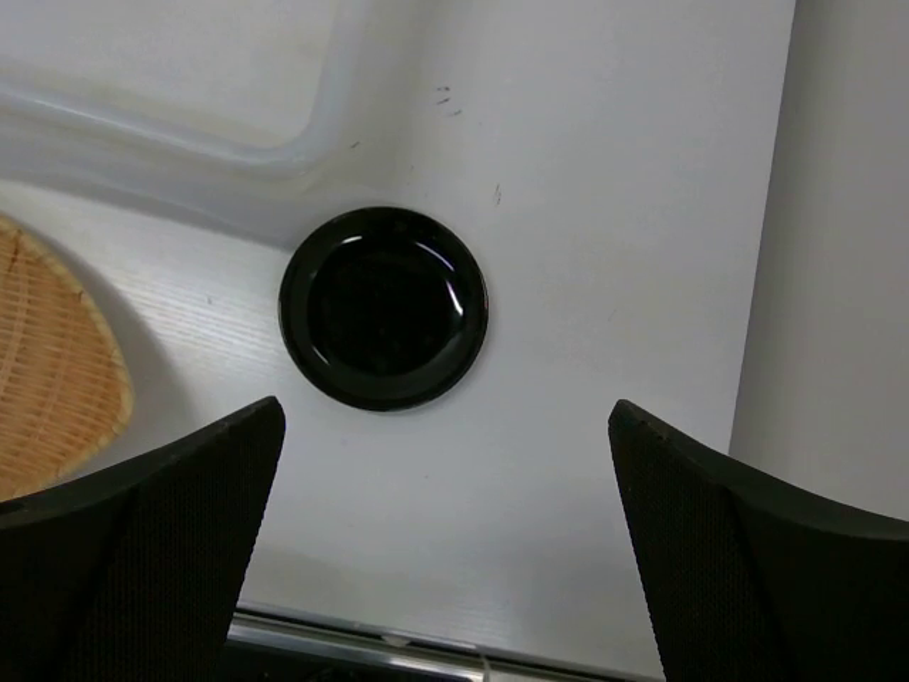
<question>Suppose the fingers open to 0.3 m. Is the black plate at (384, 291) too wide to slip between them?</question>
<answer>no</answer>
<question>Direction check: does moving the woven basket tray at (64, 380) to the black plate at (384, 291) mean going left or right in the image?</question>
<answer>right</answer>
